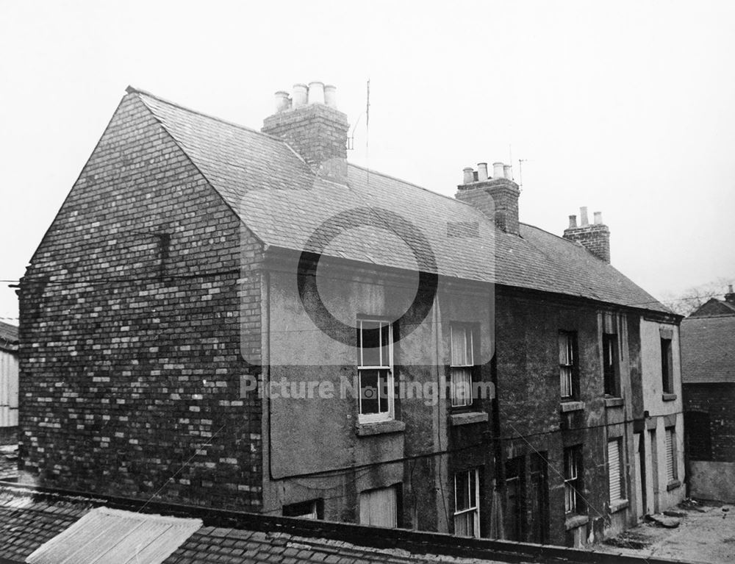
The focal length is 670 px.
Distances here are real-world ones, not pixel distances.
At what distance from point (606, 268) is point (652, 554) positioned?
9.56 m

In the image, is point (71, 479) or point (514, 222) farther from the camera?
point (514, 222)

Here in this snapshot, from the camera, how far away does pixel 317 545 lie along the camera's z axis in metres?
7.01

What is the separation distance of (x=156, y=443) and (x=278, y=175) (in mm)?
4801

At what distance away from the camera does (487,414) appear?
1255 cm

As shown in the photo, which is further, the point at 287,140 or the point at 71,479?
the point at 287,140

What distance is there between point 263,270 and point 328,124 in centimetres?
551

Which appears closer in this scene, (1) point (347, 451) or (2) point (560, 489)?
(1) point (347, 451)

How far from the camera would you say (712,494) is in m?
22.0

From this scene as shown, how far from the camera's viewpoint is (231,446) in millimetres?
8672

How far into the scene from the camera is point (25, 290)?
1155cm

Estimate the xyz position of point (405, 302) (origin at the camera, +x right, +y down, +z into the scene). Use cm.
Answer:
(62, 34, 1096)

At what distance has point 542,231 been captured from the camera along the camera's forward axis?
2170 cm

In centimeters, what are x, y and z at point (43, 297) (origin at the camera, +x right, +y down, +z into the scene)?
(-550, 26, 1131)

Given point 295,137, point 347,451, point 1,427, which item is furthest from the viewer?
point 1,427

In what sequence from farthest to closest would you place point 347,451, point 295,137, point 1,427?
point 1,427, point 295,137, point 347,451

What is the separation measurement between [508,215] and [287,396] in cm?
1132

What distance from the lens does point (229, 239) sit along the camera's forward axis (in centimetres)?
902

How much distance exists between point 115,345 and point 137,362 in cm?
58

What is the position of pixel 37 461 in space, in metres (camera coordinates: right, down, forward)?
(-5.49, 2.99, 11.09)

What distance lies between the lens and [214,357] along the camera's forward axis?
29.6 feet

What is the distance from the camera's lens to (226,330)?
352 inches

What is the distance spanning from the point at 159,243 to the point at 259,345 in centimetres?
259
